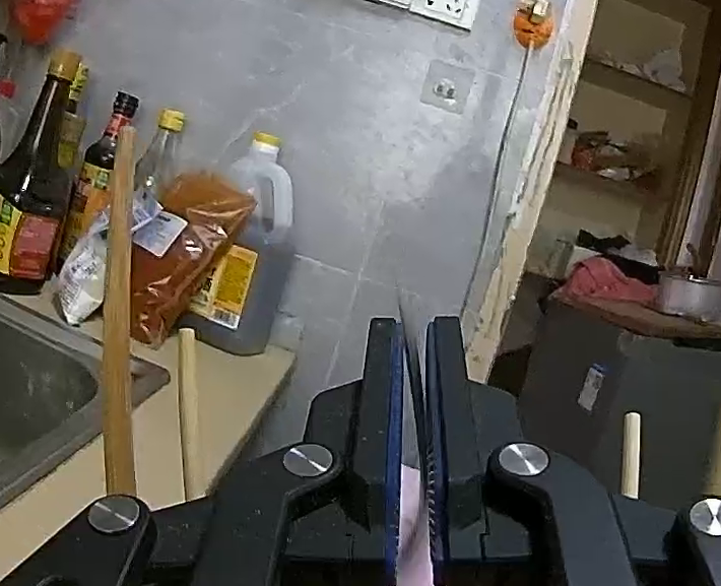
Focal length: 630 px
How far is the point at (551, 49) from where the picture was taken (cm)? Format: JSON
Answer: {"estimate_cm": 74.4}
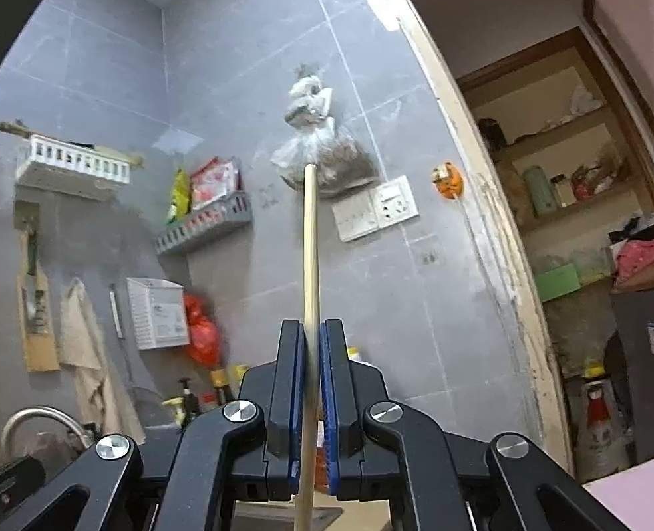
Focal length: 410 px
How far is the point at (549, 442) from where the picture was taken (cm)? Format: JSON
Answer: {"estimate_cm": 64.0}
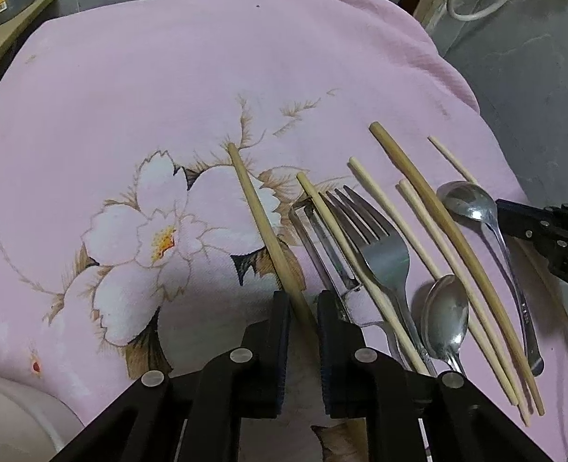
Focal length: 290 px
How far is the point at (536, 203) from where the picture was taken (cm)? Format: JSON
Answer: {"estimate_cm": 52.4}
